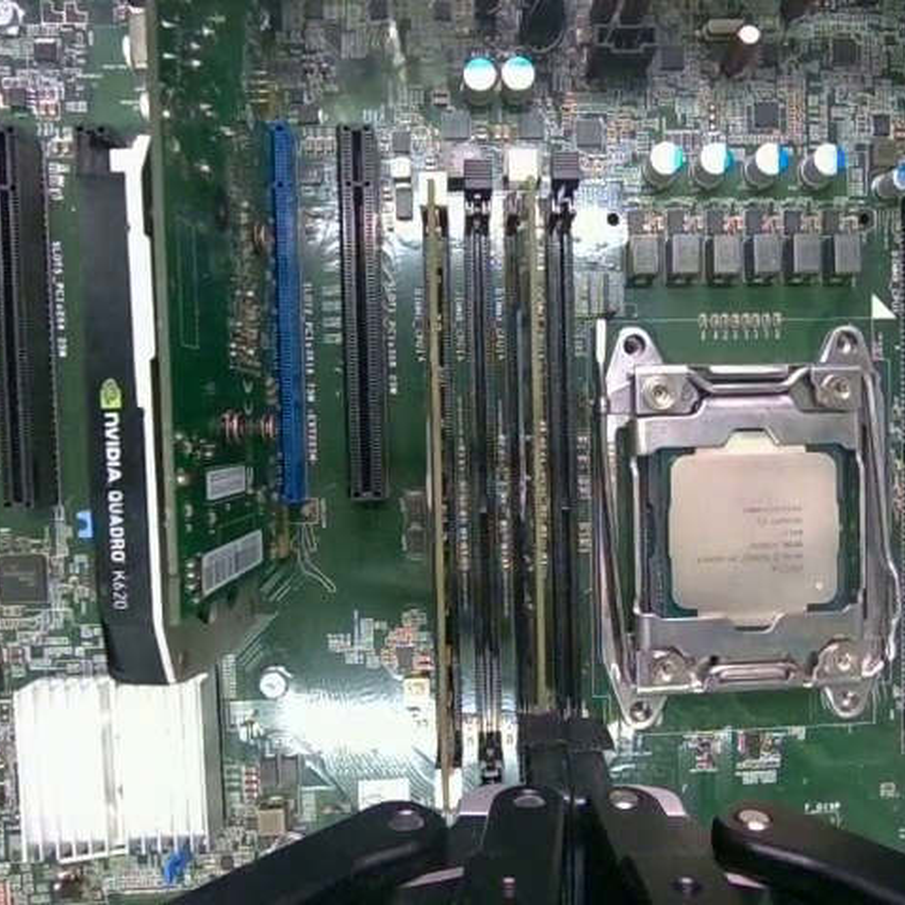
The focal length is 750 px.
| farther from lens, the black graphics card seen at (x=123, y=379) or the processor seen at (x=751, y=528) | processor |
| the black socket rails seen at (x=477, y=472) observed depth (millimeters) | 188 |
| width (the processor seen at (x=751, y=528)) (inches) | 1.7 |
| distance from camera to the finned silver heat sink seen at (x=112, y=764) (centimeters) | 17.7 |
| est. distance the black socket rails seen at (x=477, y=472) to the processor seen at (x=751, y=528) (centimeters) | 7.0 |
